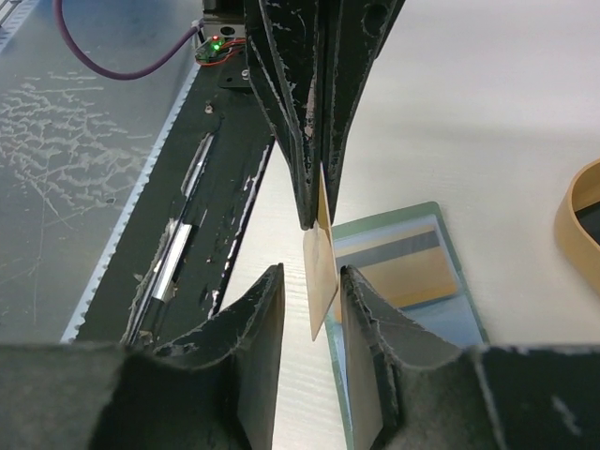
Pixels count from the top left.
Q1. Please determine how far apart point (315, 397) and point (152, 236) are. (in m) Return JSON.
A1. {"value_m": 0.200}

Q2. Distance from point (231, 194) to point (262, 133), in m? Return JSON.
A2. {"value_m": 0.070}

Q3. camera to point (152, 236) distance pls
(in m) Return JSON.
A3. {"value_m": 0.366}

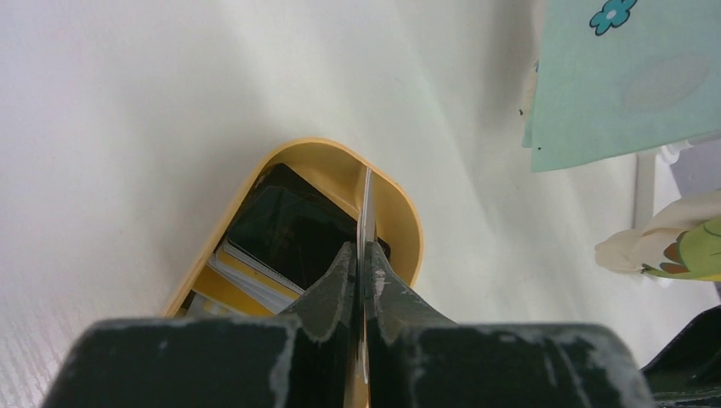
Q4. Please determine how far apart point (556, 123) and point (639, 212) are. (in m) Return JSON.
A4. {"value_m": 0.284}

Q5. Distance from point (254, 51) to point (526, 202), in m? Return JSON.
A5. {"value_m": 0.252}

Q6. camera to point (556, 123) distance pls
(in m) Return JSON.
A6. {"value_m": 0.227}

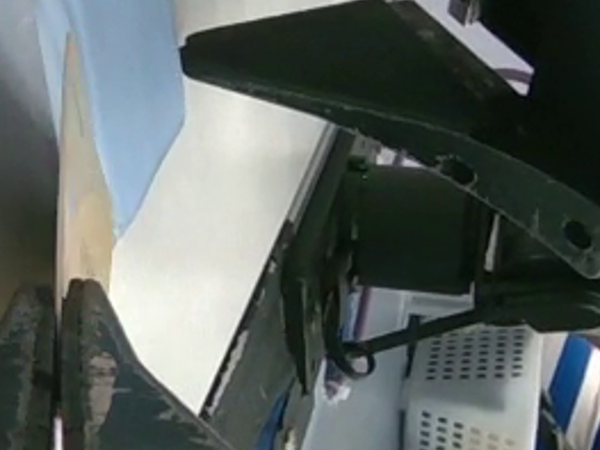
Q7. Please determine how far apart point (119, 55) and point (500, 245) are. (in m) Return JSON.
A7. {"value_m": 0.294}

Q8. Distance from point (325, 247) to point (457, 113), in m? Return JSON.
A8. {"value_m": 0.213}

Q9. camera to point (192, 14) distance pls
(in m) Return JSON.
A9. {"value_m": 0.285}

